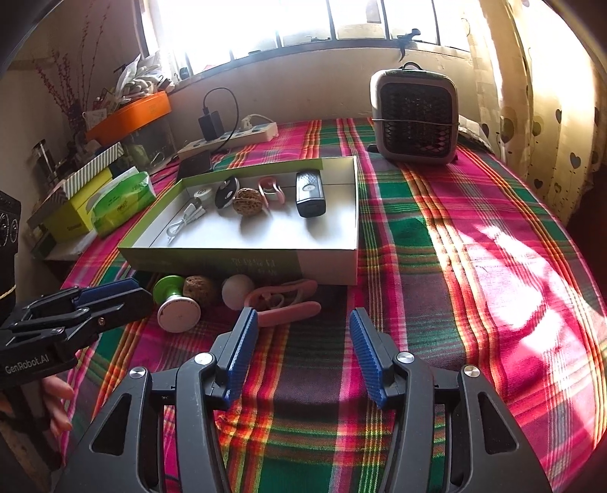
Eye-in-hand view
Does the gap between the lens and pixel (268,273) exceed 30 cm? no
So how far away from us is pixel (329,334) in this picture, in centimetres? 14.1 cm
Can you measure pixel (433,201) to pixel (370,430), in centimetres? 21.9 cm
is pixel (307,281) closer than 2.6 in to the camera no
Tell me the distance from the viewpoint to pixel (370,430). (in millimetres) 94 mm
